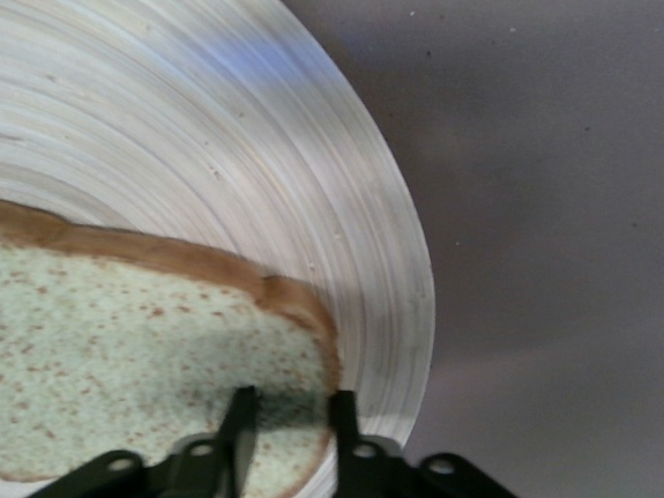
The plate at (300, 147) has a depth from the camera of 125 millimeters.
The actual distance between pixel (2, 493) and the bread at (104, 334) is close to 120 millimeters.
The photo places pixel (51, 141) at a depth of 132 millimeters.
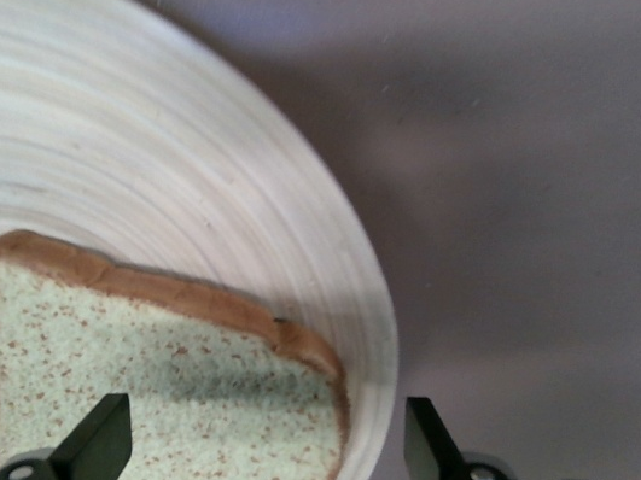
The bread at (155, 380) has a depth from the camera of 171 millimeters.
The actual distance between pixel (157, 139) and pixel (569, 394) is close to 227 millimeters.
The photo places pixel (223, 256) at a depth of 167 millimeters.
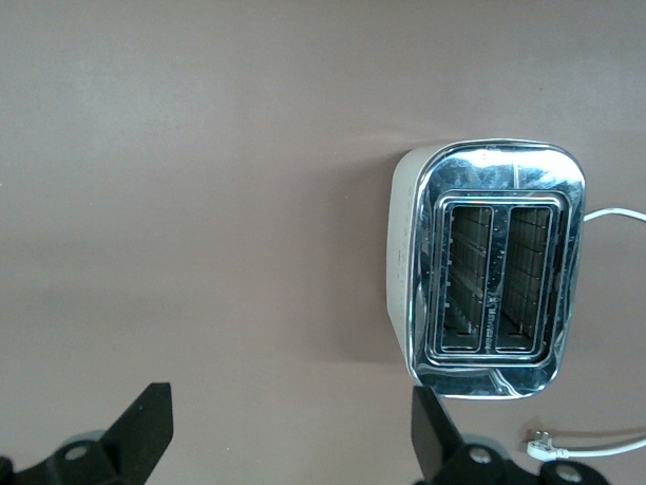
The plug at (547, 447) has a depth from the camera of 591 millimeters.
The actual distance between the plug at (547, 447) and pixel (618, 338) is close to 188 millimeters.
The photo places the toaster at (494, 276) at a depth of 375 millimeters.
